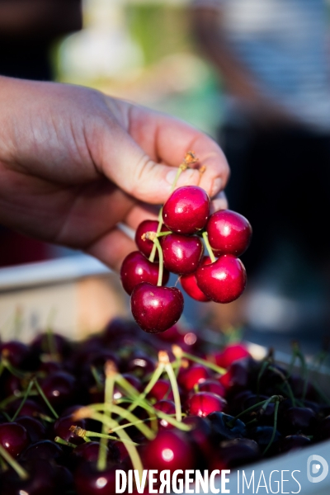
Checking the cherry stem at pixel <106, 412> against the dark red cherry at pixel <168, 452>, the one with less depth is the dark red cherry.
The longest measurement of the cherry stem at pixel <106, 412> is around 2 in.
